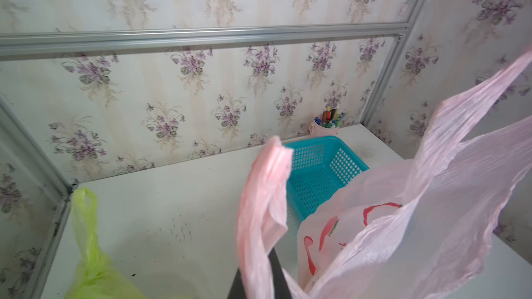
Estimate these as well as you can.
For a straight-on approach to the bag at (101, 296), what lateral and vertical repositioning does the gripper need first?
A: right by 216 mm, then down by 211 mm B: left by 216 mm, then down by 211 mm C: right by 216 mm, then up by 211 mm D: left by 216 mm, then up by 211 mm
Answer: B
What advance is still needed to bring the fingertips level with the bag at (101, 296)?
A: 60 mm B: 135 mm C: 202 mm D: 90 mm
Answer: D
